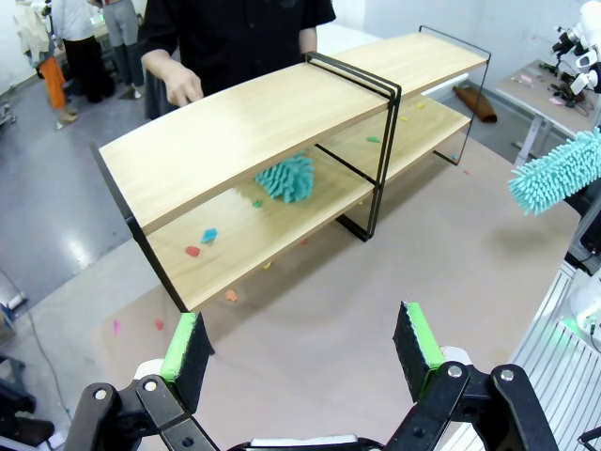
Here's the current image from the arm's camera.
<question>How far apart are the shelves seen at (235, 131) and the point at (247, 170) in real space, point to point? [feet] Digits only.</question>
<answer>0.3</answer>
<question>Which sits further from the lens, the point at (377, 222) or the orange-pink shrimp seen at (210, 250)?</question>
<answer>Not in view.</answer>
